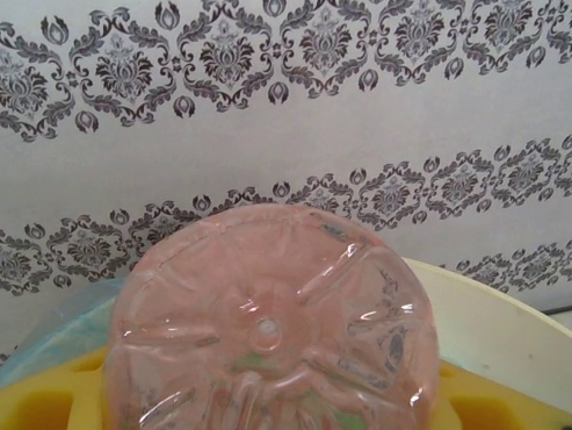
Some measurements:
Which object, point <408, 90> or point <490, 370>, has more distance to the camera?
Point <408, 90> is further.

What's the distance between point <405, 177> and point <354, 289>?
approx 11.7 in

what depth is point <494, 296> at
Point <494, 296> sits about 7.2 in away.

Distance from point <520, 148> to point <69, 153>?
They're about 13.2 in apart.

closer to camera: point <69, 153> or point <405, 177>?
point <69, 153>

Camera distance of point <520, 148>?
The camera is 14.5 in from point <520, 148>.

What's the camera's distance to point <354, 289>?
About 3.1 in.

